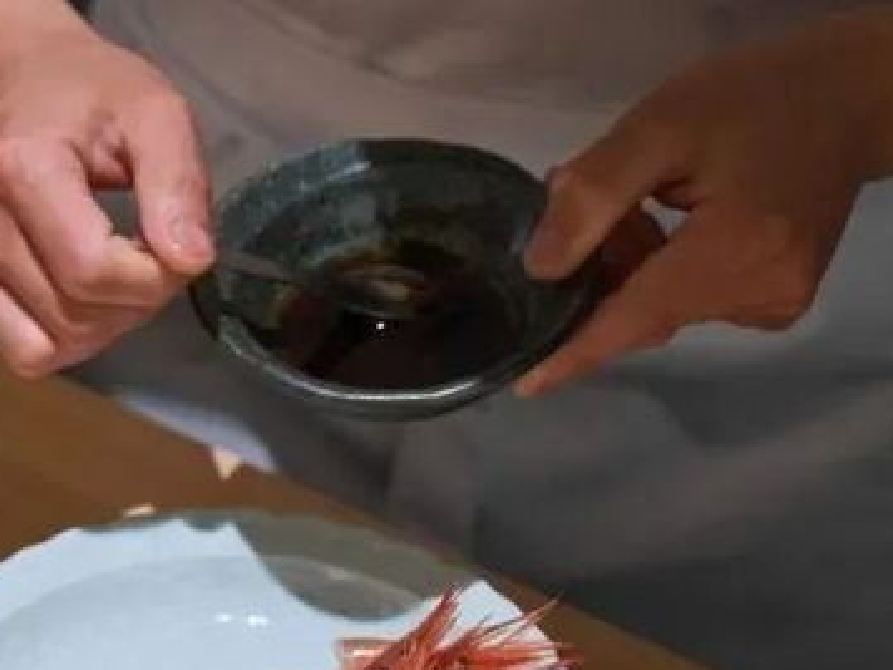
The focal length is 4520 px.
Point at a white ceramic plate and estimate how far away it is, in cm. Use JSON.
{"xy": [176, 653], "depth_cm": 142.5}
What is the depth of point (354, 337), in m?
1.428
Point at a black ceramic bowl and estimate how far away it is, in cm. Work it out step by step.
Location: (415, 234)
Endpoints: (199, 279), (590, 284)
Apparent span = √((590 - 199)² + (284 - 279)²) = 391 px
True span ≈ 12.5 cm
Depth = focal length × true span / apparent span = 4520 × 12.5 / 391 = 144.5 cm
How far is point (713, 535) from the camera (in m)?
1.664
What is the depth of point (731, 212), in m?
1.418
